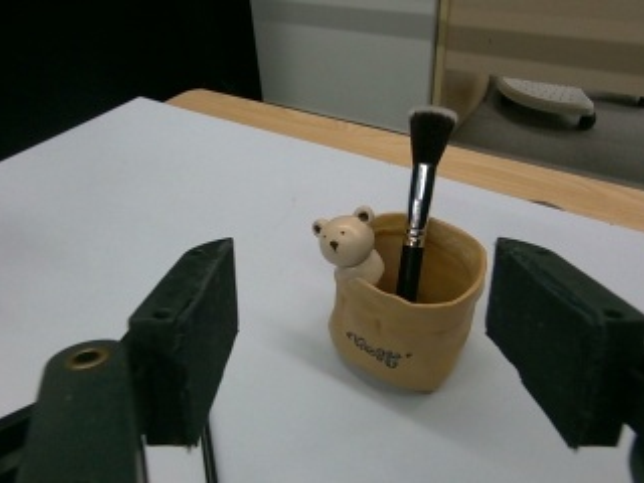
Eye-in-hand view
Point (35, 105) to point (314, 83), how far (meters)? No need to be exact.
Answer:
0.9 meters.
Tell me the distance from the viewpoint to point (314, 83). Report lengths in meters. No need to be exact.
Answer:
1.7 meters.
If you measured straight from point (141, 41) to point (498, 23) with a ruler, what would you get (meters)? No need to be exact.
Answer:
1.0 meters.
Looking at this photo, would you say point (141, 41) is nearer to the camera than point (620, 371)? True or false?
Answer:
False.
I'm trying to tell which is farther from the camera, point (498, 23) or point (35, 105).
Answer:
Point (498, 23).
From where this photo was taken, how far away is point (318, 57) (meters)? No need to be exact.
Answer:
1.6 meters.
